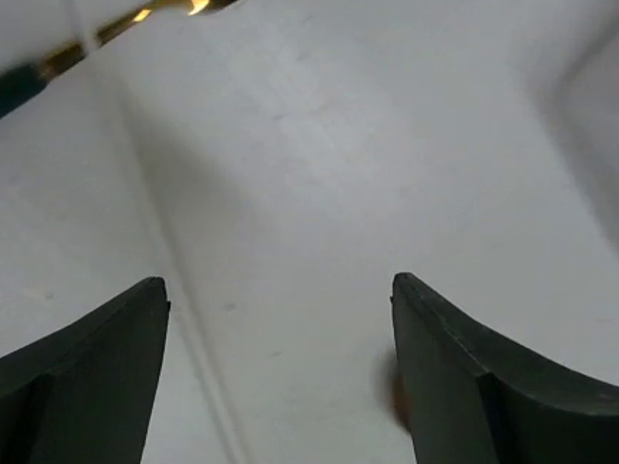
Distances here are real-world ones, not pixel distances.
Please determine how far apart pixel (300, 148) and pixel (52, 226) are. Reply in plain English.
About 10.3 cm apart.
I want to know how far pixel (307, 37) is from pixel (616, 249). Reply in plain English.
Estimated: 20.8 cm.
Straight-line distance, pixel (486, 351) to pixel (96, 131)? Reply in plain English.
I'd say 17.0 cm.
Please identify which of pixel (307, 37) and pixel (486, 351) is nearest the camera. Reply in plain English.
That's pixel (486, 351).
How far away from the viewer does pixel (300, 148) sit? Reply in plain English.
The depth is 23.7 cm.
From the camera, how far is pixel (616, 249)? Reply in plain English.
Around 31.0 cm.
